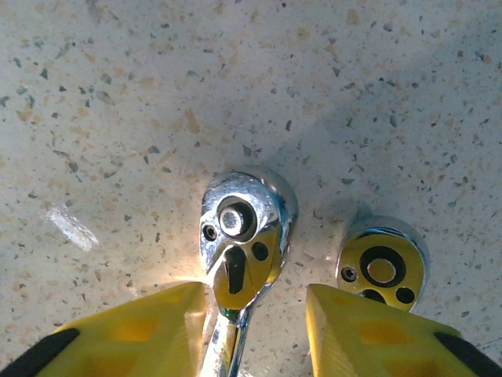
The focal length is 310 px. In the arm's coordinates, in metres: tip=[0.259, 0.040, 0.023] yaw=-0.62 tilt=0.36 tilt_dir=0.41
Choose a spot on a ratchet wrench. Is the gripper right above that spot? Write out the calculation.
Ratchet wrench: at (243, 236)
Going straight down, the gripper lands at: (255, 300)
Offset right in the image ≈ -0.005 m
Offset up in the image ≈ 0.024 m
Image right, in the arm's axes = (cos(yaw), sin(yaw)) = (cos(-0.62), sin(-0.62)) = (0.814, -0.581)
Image up, in the arm's axes = (-sin(yaw), cos(yaw)) = (0.581, 0.814)
Move = offset right × image right + offset up × image up = -0.005 × (0.814, -0.581) + 0.024 × (0.581, 0.814) = (0.010, 0.022) m
Goal = tip + move = (0.259, 0.040) + (0.010, 0.022) = (0.269, 0.062) m
Length of the move = √(0.010² + 0.022²) = 0.024 m
Lined up (within 0.02 m)? 0.024 ≥ 0.02, so no
